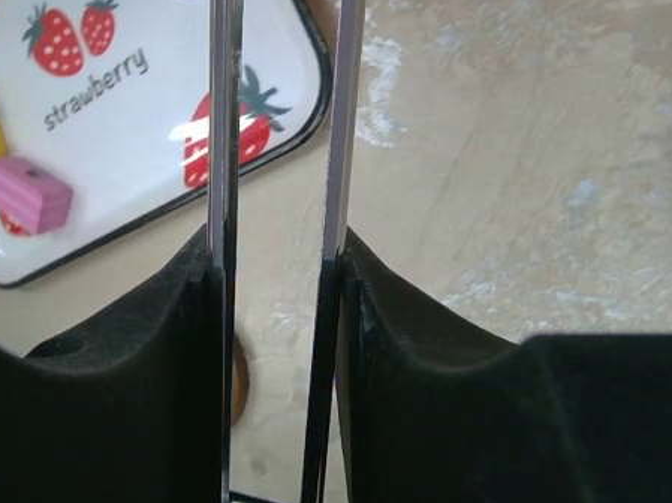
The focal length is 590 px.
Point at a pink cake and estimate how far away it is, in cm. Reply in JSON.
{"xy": [21, 190], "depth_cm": 42.5}
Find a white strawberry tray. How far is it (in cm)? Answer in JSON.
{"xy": [92, 48], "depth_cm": 41.7}
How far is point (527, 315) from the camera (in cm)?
30.1
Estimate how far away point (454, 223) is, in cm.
31.4
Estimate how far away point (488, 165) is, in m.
0.302
